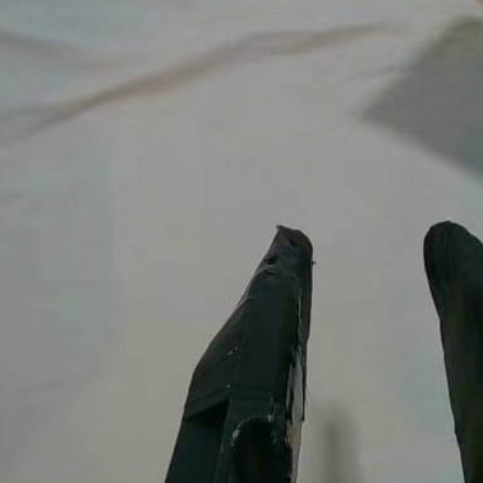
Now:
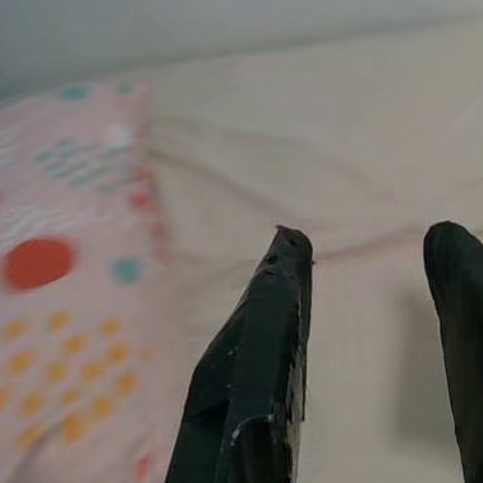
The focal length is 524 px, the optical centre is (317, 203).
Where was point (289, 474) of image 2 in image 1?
on the gripper
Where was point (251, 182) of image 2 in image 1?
[37, 34]
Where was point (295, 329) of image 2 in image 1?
on the gripper
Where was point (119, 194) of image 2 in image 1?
out of view
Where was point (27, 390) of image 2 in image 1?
out of view
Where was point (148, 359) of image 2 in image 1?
out of view
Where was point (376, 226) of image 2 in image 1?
[202, 51]
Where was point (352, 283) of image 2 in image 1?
[162, 116]
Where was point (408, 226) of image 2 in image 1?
[246, 45]
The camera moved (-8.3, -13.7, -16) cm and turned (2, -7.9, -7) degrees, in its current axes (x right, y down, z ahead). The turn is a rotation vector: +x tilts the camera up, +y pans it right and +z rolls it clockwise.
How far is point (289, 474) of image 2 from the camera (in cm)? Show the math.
Same point in image 1: it moves with the camera, so can't triangulate
Depth by eye ≈ 7.0 cm
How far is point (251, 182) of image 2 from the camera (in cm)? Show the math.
Same point in image 1: (37, 34)
Lens distortion: small
Corrected for the turn = (37, 34) rotated by (-2, 7.9, 7) degrees = (146, 37)
Disparity in y = 37 - 182 = -145 px
Pixels from centre = 37 - 203 = -166 px
Depth = (focal length * move down - pixels from centre * move ahead) / disparity = (524 * (-13.7) - (-166) * (-16)) / (-145) = (-7178.8 - 2656) / (-145) = -9834.8 / (-145) = 67.8 cm
